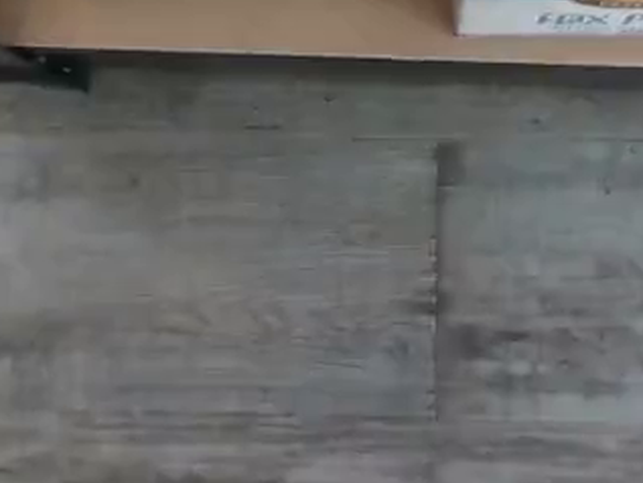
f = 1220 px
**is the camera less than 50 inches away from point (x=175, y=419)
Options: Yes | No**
Yes

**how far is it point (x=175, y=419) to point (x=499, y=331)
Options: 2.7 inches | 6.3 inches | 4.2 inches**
6.3 inches

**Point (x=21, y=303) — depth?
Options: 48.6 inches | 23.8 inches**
23.8 inches

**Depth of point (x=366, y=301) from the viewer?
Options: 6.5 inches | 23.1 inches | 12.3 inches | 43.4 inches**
23.1 inches

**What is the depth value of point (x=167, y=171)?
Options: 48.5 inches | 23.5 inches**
23.5 inches

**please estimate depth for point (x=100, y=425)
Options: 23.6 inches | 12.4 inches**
23.6 inches

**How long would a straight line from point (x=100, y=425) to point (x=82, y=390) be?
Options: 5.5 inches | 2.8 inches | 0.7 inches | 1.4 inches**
0.7 inches

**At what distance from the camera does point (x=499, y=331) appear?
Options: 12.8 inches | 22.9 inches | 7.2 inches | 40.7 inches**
22.9 inches

